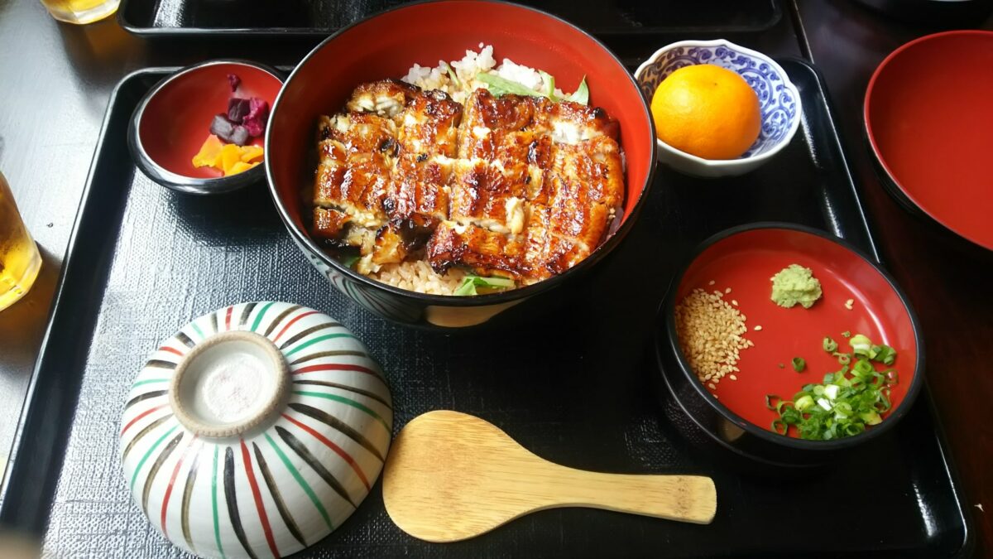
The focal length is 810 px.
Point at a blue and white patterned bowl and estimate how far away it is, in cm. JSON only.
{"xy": [755, 77], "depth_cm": 49.0}
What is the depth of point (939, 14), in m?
0.541
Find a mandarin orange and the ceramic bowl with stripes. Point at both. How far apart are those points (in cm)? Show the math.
Mandarin orange: at (706, 112), depth ≈ 44.2 cm
Ceramic bowl with stripes: at (255, 431), depth ≈ 33.7 cm
Gap across the image ≈ 26.5 cm
Depth gap = 44.2 - 33.7 = 10.5 cm
Distance = sqrt(gap across the image^2 + depth gap^2) = sqrt(26.5^2 + 10.5^2) = 28.5 cm
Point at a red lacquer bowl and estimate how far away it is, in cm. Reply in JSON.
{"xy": [793, 327], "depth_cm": 42.8}
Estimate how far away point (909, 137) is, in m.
0.496
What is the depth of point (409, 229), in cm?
40.5
